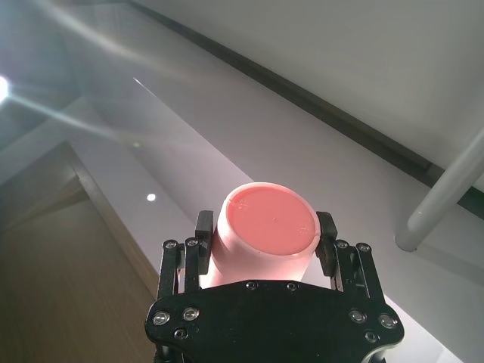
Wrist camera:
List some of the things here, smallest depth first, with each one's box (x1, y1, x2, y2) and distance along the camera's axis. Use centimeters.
- white cylindrical pole: [395, 128, 484, 252]; 49.0 cm
- brown wooden door: [0, 178, 154, 363]; 118.0 cm

